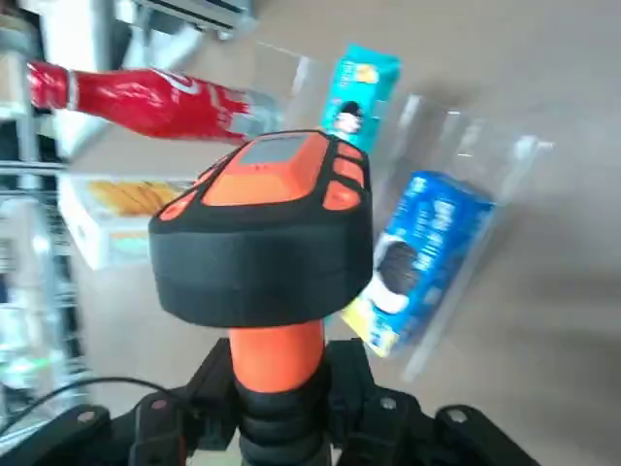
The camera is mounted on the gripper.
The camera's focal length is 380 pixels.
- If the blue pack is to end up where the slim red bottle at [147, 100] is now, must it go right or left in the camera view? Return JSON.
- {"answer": "left"}
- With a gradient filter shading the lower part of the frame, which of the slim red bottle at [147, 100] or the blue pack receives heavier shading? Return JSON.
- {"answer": "the blue pack"}
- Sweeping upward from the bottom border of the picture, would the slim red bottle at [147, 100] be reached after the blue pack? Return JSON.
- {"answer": "yes"}
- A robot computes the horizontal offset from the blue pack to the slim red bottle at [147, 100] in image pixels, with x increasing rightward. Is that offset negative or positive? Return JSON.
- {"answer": "negative"}
